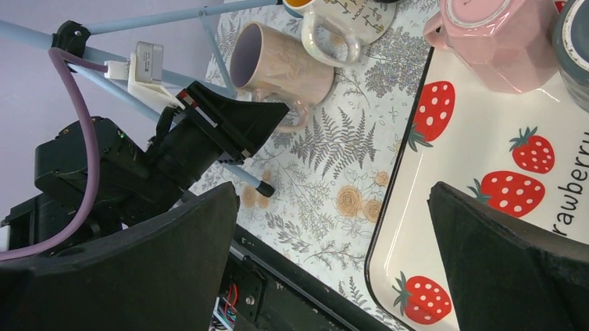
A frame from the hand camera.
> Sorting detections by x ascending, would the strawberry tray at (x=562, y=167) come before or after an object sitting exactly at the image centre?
After
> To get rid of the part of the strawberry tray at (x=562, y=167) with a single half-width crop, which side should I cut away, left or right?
Right
